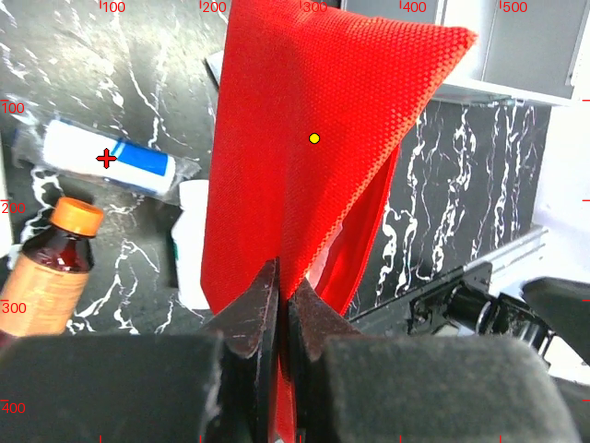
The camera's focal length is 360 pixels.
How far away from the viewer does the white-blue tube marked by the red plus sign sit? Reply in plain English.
From the look of it, the white-blue tube marked by the red plus sign is 23.3 cm from the camera.

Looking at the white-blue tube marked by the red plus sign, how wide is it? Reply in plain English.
The breadth of the white-blue tube marked by the red plus sign is about 2.6 cm.

